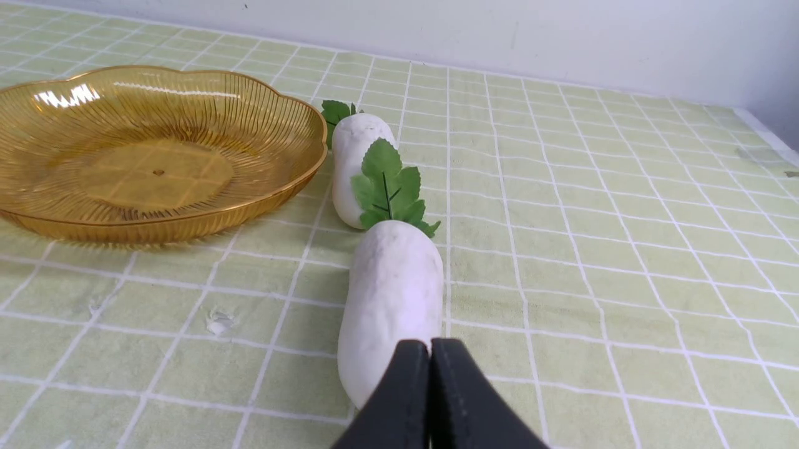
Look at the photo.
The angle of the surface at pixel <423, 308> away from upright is 51°.
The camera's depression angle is 33°.
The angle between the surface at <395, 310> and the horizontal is 15°.
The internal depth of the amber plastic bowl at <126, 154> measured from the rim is 36 millimetres.
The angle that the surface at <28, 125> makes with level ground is 37°.
